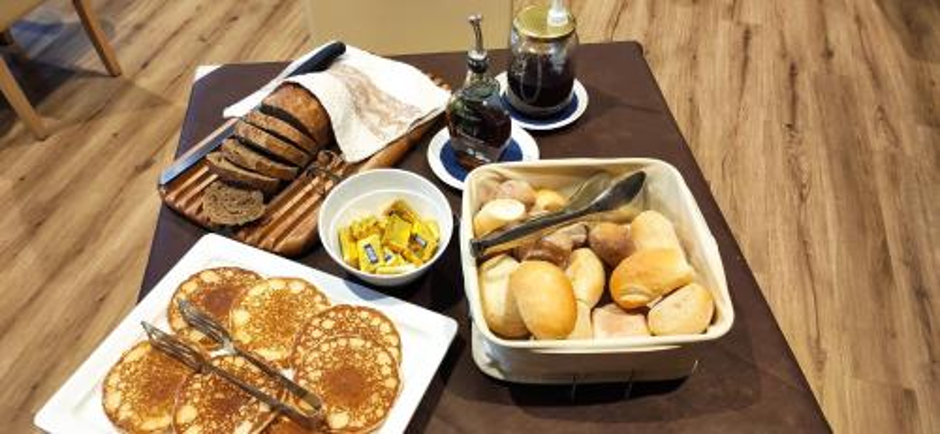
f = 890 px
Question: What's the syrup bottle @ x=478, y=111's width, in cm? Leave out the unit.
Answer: 7.1

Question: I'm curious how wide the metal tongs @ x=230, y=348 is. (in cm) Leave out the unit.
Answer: 3.7

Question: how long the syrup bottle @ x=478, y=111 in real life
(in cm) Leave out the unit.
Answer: 18.1

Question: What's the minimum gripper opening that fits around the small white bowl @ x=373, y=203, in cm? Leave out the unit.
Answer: 15.6

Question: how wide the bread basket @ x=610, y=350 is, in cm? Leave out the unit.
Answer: 25.7

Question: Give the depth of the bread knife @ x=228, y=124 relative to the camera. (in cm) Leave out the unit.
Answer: 118.7

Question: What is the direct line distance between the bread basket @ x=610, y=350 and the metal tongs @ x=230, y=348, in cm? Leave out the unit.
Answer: 39.4

